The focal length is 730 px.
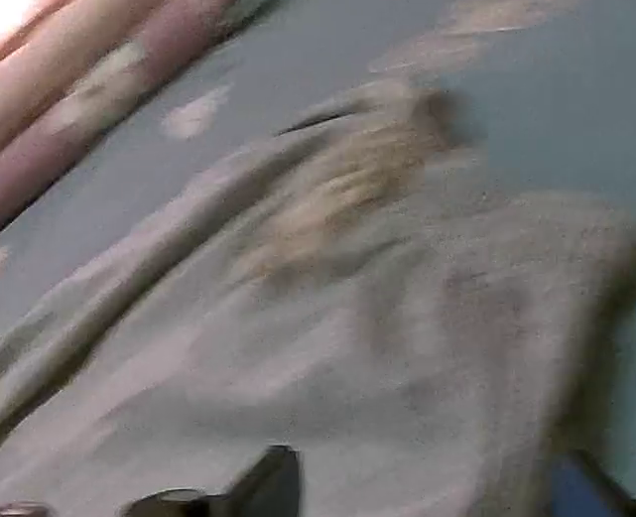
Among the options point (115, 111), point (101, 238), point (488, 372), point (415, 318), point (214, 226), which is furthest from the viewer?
point (115, 111)

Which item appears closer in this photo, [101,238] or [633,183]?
[633,183]

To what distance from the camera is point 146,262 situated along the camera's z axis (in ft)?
1.361

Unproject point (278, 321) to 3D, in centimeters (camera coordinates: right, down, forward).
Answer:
(-1.6, 2.4, 29.1)

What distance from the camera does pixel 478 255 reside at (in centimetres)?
24.8

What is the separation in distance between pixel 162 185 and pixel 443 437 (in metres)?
0.466

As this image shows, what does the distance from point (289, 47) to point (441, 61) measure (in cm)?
32.2

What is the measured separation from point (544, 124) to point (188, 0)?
2.722 feet

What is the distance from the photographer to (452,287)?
24.4cm

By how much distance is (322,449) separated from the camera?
23.1 centimetres

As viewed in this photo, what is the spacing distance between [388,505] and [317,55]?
51.0 cm

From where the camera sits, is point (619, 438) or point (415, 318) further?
point (415, 318)

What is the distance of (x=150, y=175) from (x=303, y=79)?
17.6 centimetres

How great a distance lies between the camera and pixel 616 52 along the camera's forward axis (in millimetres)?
332

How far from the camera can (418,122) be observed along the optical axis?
34.5 cm

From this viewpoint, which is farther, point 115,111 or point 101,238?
point 115,111

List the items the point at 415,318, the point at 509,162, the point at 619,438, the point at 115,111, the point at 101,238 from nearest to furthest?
the point at 619,438 < the point at 415,318 < the point at 509,162 < the point at 101,238 < the point at 115,111

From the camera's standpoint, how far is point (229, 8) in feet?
3.376

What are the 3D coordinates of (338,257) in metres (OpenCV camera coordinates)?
(0.008, 0.000, 0.293)

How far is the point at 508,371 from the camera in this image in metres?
0.203

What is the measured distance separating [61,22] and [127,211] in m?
0.556

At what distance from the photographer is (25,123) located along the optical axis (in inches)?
40.74

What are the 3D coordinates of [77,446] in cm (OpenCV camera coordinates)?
(-11.5, 8.6, 32.8)
